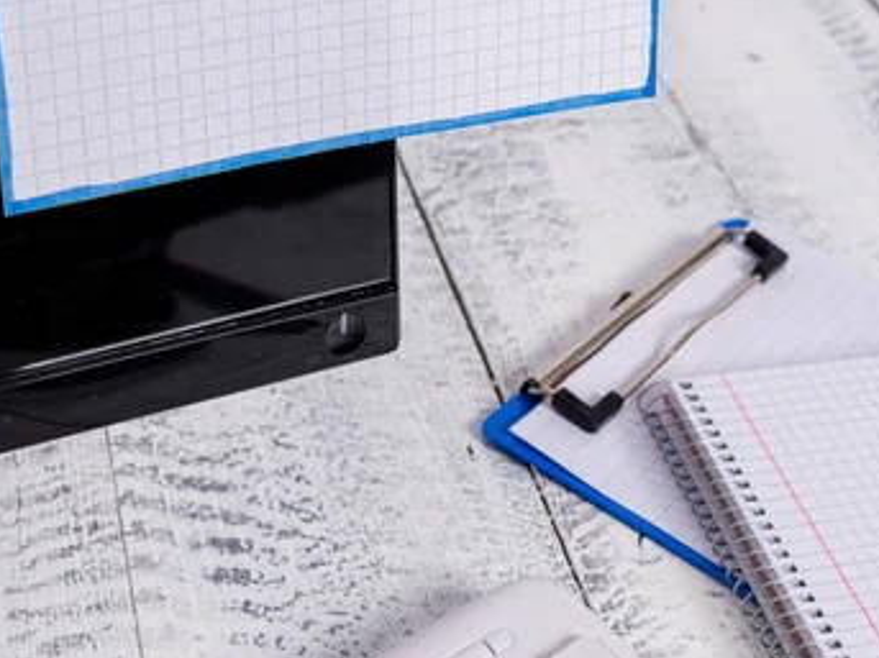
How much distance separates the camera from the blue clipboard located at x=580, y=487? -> Around 739 millimeters.
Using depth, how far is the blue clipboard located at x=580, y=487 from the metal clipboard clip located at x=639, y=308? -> Around 93 millimeters.
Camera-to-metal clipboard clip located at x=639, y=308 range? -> Around 816 millimeters.
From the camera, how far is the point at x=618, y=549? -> Around 721 millimeters.
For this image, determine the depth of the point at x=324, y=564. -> Around 715 millimeters.
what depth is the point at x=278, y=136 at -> Around 713 millimeters.
